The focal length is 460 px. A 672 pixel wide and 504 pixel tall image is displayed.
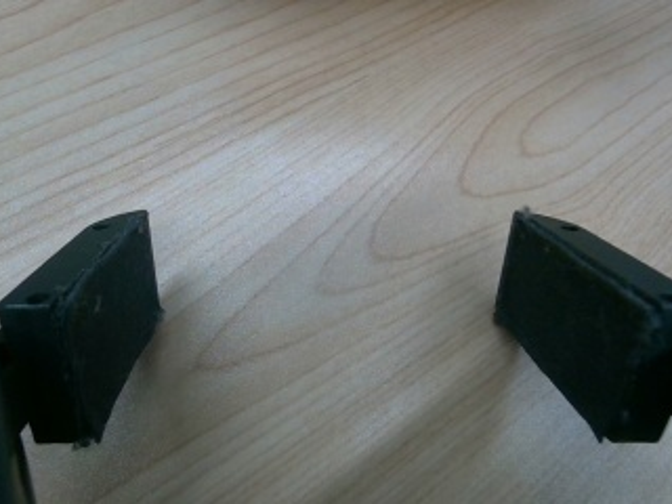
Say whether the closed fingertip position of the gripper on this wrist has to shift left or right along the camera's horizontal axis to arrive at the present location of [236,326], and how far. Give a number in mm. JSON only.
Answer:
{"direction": "left", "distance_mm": 22}

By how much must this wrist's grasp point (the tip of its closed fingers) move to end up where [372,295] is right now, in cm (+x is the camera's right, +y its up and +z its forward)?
(0.8, -0.3, -1.0)

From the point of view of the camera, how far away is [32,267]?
0.097 meters

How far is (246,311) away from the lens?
0.099m

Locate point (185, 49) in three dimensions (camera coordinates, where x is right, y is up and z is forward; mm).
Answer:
(-44, 59, 128)

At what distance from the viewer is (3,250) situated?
0.098 m

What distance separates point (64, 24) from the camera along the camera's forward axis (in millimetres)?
129

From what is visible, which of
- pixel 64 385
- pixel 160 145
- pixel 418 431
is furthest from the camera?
pixel 160 145

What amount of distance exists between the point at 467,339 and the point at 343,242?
0.114 feet

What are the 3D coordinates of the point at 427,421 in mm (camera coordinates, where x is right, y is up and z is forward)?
(18, -34, 94)

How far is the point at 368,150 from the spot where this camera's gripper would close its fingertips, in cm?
3.4

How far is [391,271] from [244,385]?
4.1 centimetres

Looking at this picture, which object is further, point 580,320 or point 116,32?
point 116,32

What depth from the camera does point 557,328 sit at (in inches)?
3.10

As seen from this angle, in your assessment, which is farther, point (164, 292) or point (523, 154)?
point (523, 154)

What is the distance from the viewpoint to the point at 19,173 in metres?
0.107

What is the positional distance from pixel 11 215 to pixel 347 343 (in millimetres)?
85

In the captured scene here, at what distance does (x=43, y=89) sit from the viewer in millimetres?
118

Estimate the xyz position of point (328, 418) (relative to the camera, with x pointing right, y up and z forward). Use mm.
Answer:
(-2, -34, 92)

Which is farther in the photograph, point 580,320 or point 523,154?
point 523,154

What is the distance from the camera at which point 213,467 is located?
0.086m

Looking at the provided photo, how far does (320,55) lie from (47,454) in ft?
0.393

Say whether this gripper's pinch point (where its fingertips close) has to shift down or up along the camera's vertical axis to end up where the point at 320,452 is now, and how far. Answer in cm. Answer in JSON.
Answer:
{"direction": "down", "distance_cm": 3.3}

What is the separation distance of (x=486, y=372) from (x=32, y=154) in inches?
4.75

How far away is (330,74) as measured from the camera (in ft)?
0.423

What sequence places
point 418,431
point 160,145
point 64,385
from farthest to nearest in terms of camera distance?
1. point 160,145
2. point 418,431
3. point 64,385

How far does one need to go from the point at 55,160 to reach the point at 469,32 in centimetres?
12.4
